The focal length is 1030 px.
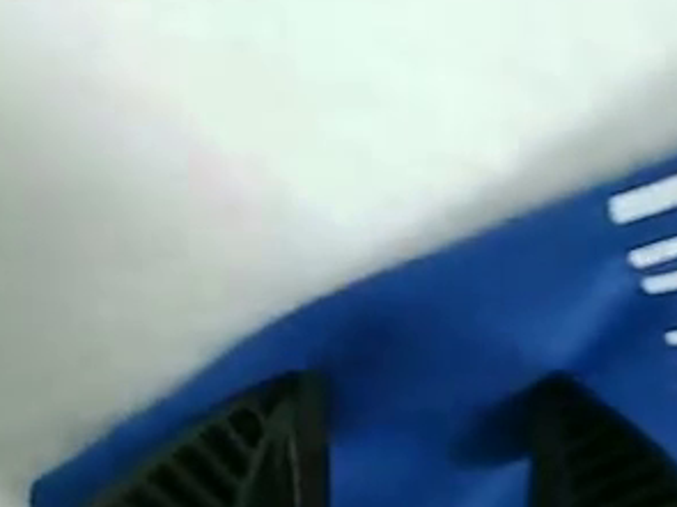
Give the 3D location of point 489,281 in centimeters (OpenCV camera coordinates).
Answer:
(1.6, 0.3, 11.1)

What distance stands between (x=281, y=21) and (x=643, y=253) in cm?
4.7

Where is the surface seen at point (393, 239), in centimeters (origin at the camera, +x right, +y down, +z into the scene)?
(0.6, -0.1, 10.8)

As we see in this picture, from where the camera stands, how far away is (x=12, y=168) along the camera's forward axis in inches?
4.03

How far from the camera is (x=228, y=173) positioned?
0.103 metres

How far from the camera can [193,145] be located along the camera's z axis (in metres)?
0.102

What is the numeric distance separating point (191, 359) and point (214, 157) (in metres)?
0.025

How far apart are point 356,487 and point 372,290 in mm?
31

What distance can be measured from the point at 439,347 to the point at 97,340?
38mm

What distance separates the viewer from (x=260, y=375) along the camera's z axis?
4.57 inches

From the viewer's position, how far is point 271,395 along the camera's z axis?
11.8 cm

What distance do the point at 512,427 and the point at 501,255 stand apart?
0.026 m

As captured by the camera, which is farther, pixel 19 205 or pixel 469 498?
pixel 469 498

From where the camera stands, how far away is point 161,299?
4.36 inches

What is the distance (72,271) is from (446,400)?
45mm

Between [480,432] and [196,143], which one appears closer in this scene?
[196,143]

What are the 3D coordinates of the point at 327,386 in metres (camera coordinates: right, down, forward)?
(-0.001, 0.015, 0.119)

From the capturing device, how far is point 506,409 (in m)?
0.123

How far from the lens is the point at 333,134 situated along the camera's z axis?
101 mm

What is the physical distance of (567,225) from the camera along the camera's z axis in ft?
0.356
